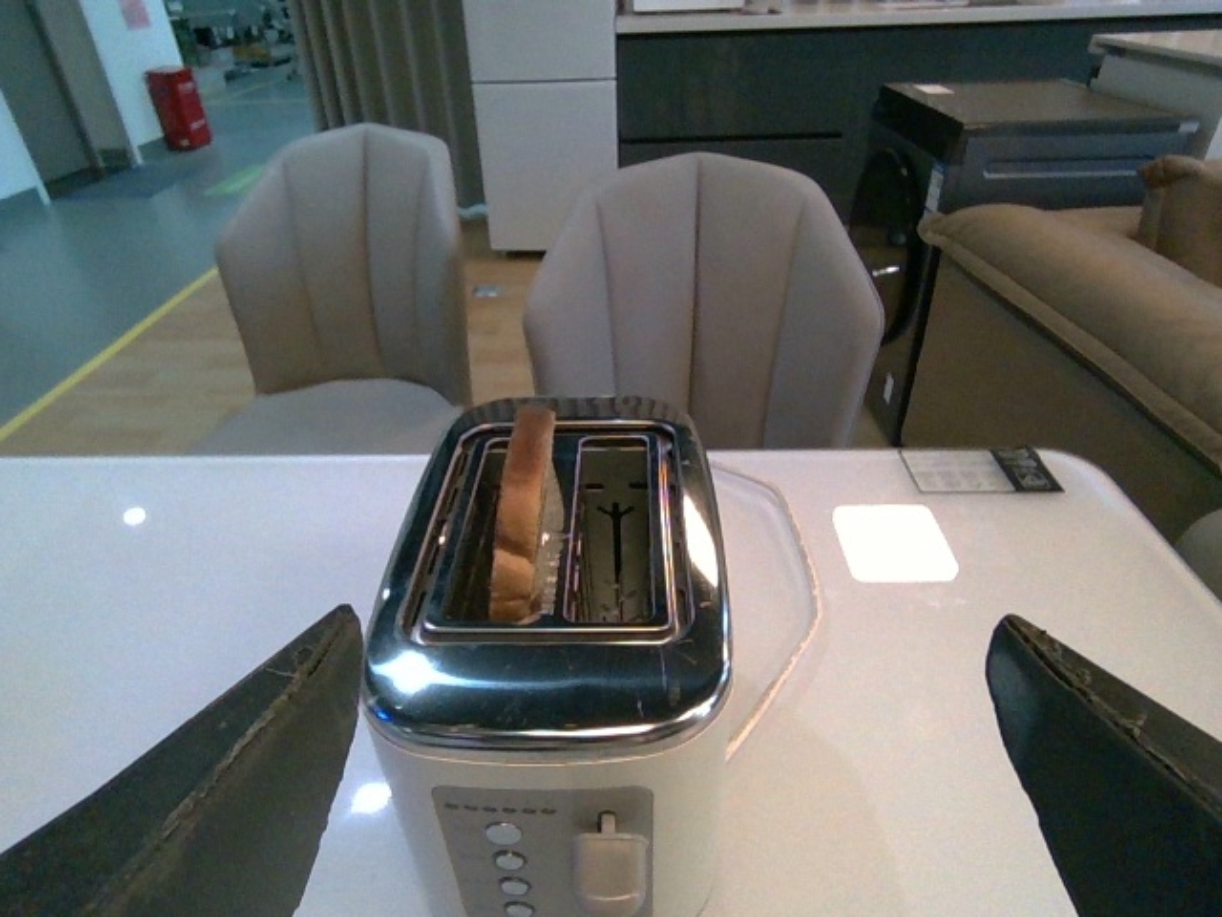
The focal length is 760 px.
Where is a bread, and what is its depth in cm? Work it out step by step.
Pixel: (516, 591)
Endpoints: (496, 511), (544, 516)
Span in pixels = √((544 - 496)² + (516 - 511)²) = 48 px
Physical span ≈ 2.0 cm
Distance from the camera = focal length × physical span / span in pixels = 760 × 2.0 / 48 = 31.7 cm
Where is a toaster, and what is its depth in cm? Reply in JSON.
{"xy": [548, 746], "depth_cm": 27.0}
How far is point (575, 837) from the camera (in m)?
0.29
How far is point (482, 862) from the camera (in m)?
0.31
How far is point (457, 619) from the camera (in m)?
0.32
